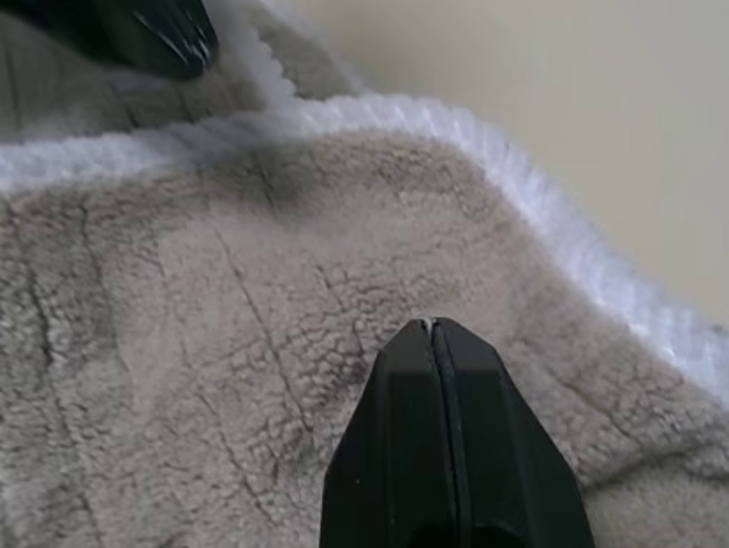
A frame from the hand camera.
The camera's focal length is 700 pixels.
1. Of the two, the point at (467, 62) and the point at (88, 261), which one is farther back?
Options: the point at (88, 261) | the point at (467, 62)
the point at (467, 62)
2. Of the two, the point at (567, 90) and the point at (263, 162), which one is farther back?
Options: the point at (567, 90) | the point at (263, 162)
the point at (567, 90)
3. Of the two, the point at (381, 173) and the point at (247, 439), which one is farther back?
Options: the point at (247, 439) | the point at (381, 173)
the point at (381, 173)
4. please estimate depth for the point at (331, 321)
Options: 123 millimetres | 458 millimetres | 237 millimetres | 63 millimetres
123 millimetres
5. how far is the point at (467, 62) from the point at (247, 439) in real life
Options: 139 millimetres | 304 millimetres | 666 millimetres
139 millimetres
